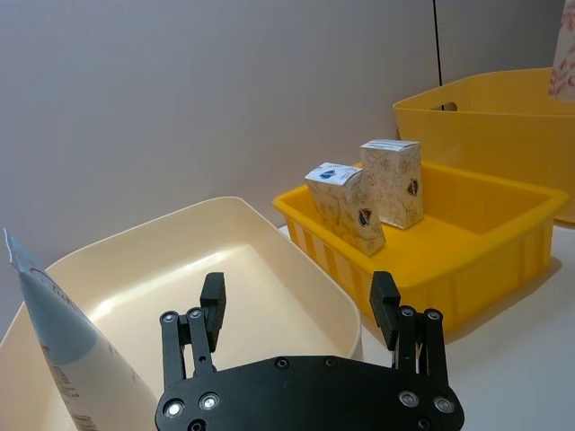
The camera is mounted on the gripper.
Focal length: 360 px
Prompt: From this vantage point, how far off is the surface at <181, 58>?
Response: 410 millimeters

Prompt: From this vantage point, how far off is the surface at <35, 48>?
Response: 355 millimeters

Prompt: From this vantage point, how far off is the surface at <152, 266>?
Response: 461 millimeters

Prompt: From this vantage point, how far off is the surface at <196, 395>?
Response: 115 millimeters

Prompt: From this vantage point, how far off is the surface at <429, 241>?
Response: 391 millimeters

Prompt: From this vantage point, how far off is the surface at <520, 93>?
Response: 534 millimeters

